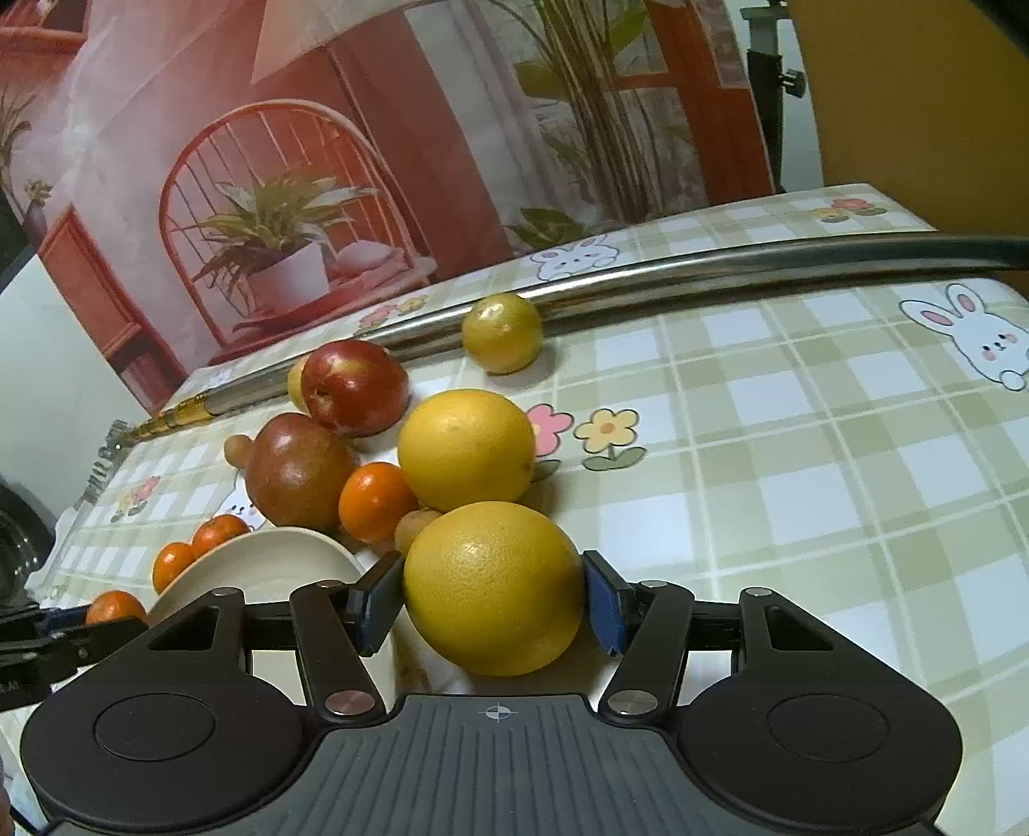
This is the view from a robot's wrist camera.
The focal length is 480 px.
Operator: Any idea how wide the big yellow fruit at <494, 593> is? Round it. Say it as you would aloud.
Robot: two inches
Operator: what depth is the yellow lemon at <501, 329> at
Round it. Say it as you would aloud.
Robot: eleven inches
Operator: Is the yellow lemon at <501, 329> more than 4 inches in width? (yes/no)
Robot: no
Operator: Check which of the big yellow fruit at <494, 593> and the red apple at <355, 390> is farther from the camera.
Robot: the red apple
